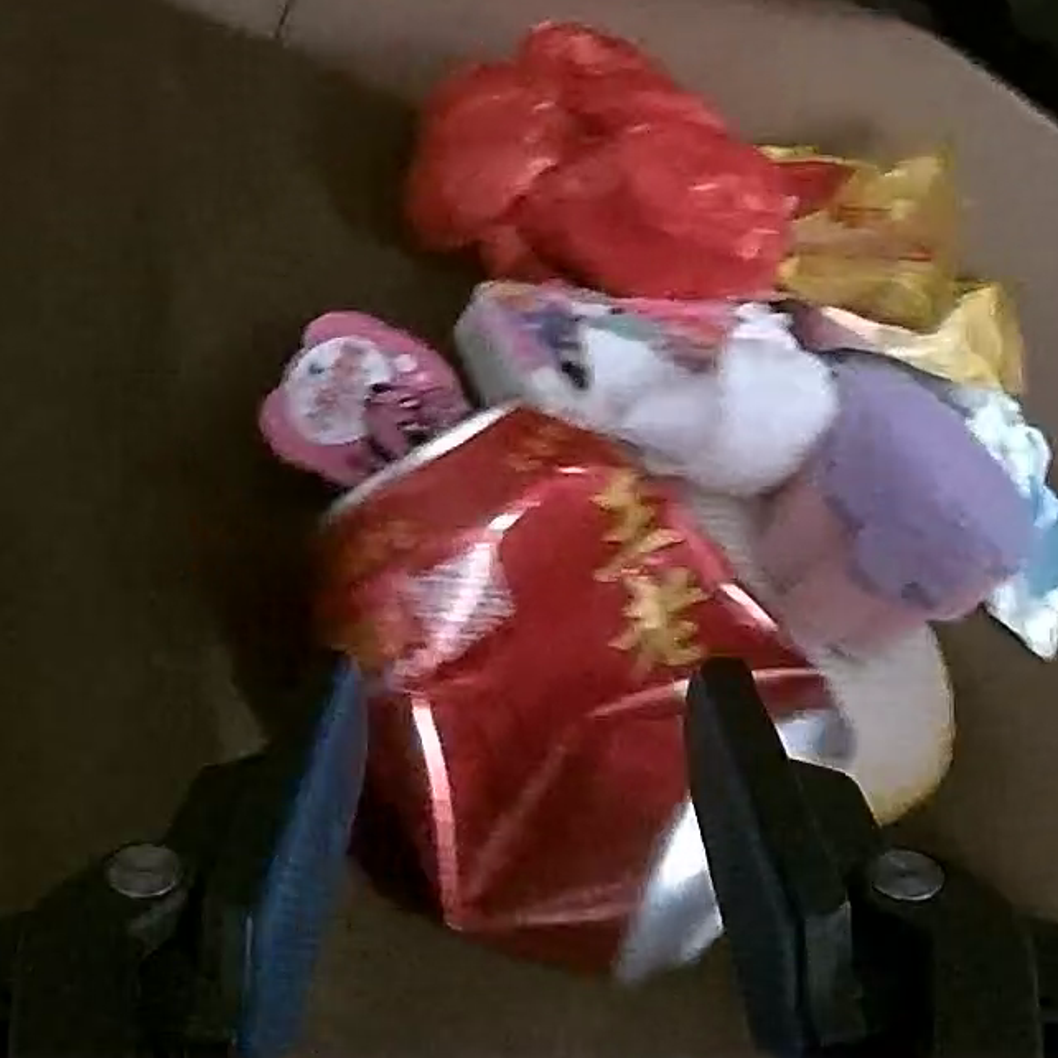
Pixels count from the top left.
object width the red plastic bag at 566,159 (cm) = 10.3
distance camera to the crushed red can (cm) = 16.6
